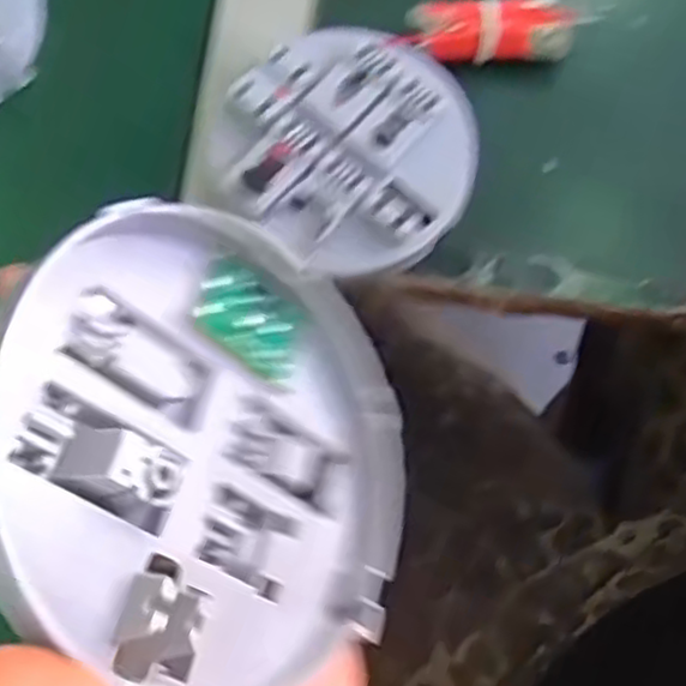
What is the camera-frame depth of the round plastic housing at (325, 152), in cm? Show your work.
Edges: (206, 151), (478, 151)
True size across the view ≈ 10.8 cm
Size in pixels = 478 − 206 = 272 px
Focal length ≈ 830 px
Depth = focal length × true size / size in pixels = 830 × 10.8 / 272 = 33.0 cm
